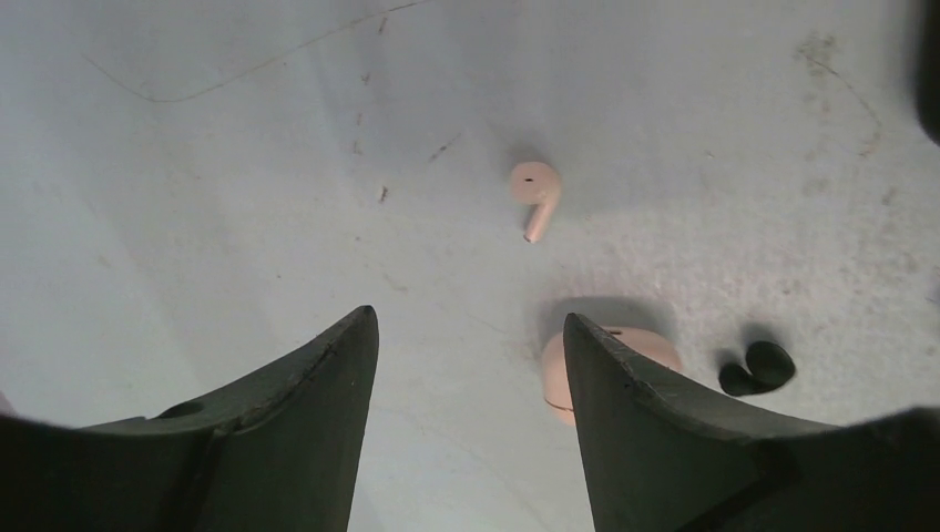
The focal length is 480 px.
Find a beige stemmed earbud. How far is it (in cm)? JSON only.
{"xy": [533, 180], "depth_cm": 16.7}
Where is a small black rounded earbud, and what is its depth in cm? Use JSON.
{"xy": [772, 366], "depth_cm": 17.3}
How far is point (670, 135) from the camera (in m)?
0.158
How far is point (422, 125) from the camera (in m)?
0.178
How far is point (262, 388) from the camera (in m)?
0.088
